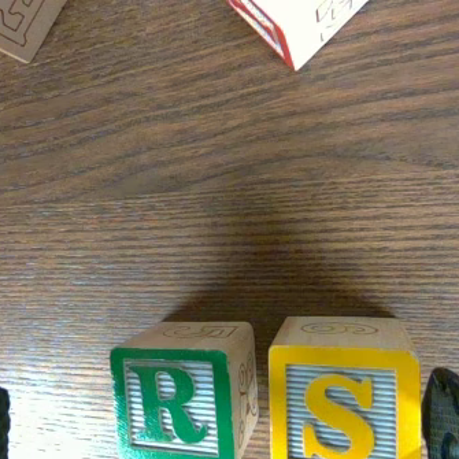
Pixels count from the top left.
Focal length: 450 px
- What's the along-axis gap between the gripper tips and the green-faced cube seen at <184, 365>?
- 0.010 m
